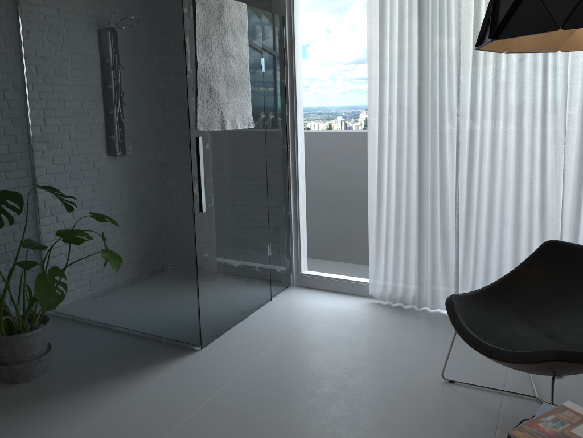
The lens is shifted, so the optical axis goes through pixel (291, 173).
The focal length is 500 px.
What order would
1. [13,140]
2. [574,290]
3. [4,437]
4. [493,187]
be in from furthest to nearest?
1. [13,140]
2. [493,187]
3. [574,290]
4. [4,437]

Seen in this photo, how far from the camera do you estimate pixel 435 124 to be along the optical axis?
332cm

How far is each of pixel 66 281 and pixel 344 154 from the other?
7.13 ft

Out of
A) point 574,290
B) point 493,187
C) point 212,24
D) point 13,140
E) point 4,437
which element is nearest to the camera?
point 4,437

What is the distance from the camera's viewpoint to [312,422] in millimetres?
2290

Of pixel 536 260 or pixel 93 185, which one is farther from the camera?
pixel 93 185

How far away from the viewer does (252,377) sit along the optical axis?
2690 millimetres

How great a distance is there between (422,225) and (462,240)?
27 cm

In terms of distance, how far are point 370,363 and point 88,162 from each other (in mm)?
2132

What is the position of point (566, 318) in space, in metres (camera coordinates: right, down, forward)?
(1.34, 0.70, 2.45)

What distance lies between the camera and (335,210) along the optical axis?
387 centimetres

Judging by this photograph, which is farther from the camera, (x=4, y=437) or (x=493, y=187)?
(x=493, y=187)

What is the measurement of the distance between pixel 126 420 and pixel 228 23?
2.25 meters

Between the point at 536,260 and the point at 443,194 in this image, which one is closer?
the point at 536,260

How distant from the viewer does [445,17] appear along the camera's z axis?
3220 millimetres

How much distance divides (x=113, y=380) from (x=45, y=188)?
3.58 feet

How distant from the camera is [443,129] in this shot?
129 inches

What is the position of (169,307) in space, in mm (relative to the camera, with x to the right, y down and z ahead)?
(-746, 818, 3084)

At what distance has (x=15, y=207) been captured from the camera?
290 cm

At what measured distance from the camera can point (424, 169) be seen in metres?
3.38

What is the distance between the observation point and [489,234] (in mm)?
3214

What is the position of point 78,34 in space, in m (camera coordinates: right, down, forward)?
(-1.33, -0.87, 3.15)

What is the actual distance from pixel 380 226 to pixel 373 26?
1377mm
